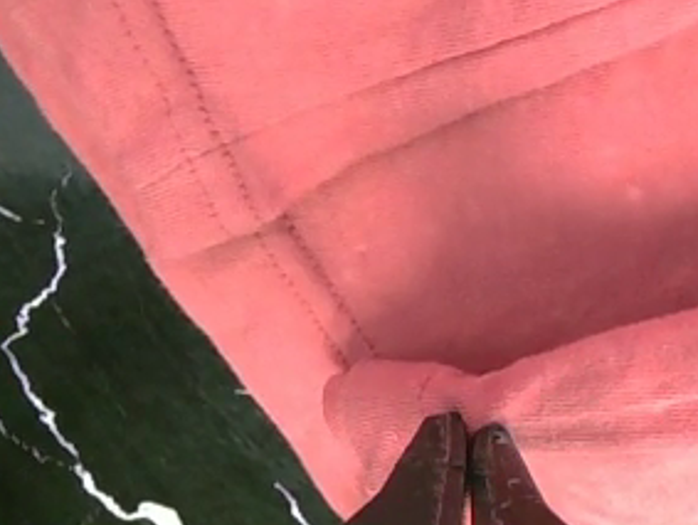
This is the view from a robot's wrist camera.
[request] Could you work out the distance between point (13, 65) and point (349, 252)?
[A] 2.5 inches
[B] 4.2 inches
[reply] [A]
[request] Could you work out the distance between point (351, 213) and point (220, 306)?
[A] 1.3 inches
[B] 0.6 inches
[reply] [A]
[request] Could you work out the distance between point (94, 316) and point (208, 43)?
[A] 2.5 inches
[B] 1.2 inches
[reply] [A]
[request] the camera and point (13, 65) more than 3 inches apart?
[A] Yes
[B] No
[reply] [A]
[request] What is the depth value of point (156, 430)?
[A] 8.2 inches
[B] 4.1 inches
[C] 2.1 inches
[reply] [A]
